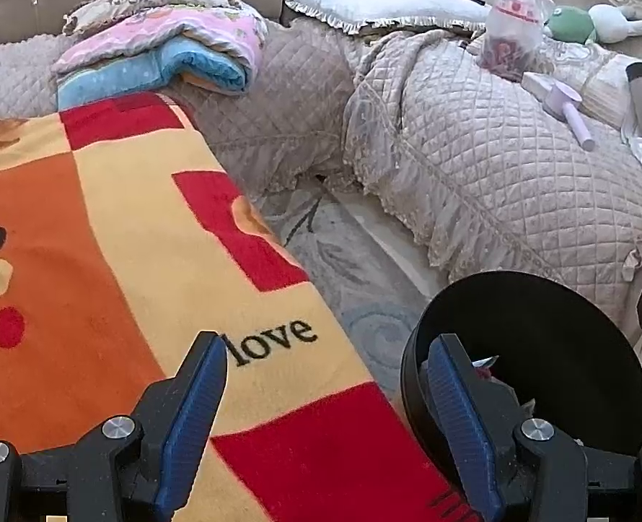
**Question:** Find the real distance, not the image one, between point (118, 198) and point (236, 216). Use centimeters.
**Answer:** Approximately 10 cm.

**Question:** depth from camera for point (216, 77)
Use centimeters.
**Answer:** Approximately 90 cm.

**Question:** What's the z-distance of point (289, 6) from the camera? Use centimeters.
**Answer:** Approximately 150 cm.

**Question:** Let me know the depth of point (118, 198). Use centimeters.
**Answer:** Approximately 34 cm.

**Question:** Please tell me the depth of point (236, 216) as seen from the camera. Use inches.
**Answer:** Approximately 14 in.

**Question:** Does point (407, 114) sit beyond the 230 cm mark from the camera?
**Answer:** No.

